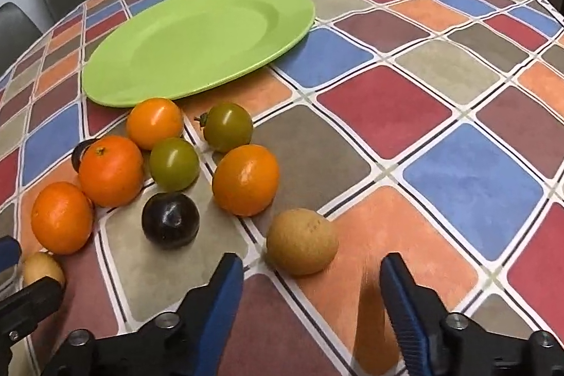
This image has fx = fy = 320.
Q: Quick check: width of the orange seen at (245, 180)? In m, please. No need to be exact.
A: 0.03 meters
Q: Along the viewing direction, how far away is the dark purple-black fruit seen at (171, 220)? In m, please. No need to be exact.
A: 0.13 meters
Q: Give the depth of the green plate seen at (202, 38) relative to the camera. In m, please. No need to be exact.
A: 0.26 meters
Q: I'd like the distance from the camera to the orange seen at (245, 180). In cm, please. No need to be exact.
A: 14 centimeters
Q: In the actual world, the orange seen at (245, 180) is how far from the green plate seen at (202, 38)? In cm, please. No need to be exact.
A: 19 centimeters
